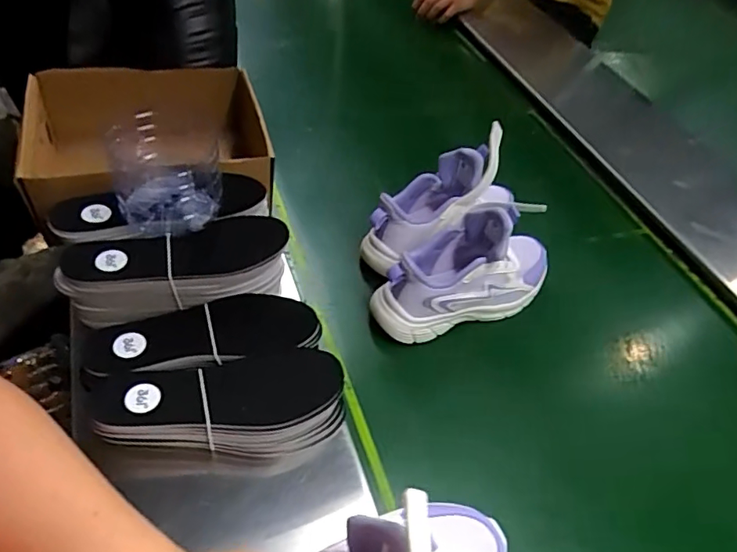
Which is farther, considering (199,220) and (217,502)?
(199,220)

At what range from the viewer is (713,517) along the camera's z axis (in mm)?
520

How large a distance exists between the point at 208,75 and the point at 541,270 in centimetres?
49.3

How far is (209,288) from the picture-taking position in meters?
0.51

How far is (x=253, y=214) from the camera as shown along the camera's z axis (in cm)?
56.4

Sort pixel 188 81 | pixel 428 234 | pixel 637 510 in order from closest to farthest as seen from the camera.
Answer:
pixel 637 510 → pixel 428 234 → pixel 188 81

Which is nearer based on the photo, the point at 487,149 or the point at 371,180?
the point at 487,149

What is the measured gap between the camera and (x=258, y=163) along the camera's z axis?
0.59 m

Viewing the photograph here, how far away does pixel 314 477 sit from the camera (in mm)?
473

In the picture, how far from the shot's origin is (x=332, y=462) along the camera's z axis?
1.588 ft

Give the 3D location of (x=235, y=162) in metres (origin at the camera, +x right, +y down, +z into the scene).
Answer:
(-0.149, -0.127, 0.590)

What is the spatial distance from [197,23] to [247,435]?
56.0 centimetres

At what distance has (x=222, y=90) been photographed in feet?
2.23

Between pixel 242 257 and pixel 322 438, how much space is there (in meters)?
0.19

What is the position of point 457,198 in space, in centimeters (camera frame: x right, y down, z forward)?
(10.5, -9.2, 62.8)

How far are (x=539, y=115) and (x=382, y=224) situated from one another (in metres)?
0.49

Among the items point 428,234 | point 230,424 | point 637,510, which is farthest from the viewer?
point 428,234

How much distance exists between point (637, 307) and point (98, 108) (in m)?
0.75

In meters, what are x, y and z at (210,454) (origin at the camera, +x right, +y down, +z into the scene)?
(-0.141, 0.160, 0.474)

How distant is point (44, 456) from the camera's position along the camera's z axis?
288mm

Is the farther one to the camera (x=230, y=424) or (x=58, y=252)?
(x=58, y=252)

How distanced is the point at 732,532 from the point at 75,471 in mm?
580

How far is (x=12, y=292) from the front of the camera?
1.20 metres
